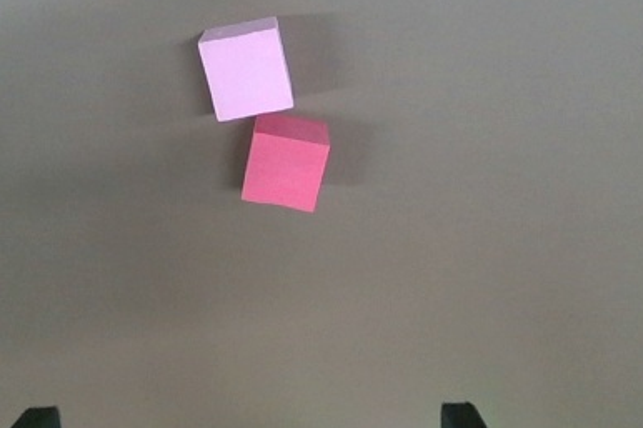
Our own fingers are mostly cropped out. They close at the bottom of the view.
### Gripper needs to face the pink block at column 289, row 145. What's the shift across and up/down? Give it in inches.
0.3 right and 1.9 up

### Measured only along the gripper's pointing direction, how far away from the fingertips is the pink block at column 289, row 145? Give it in inches. Leave out the unit.
13.6

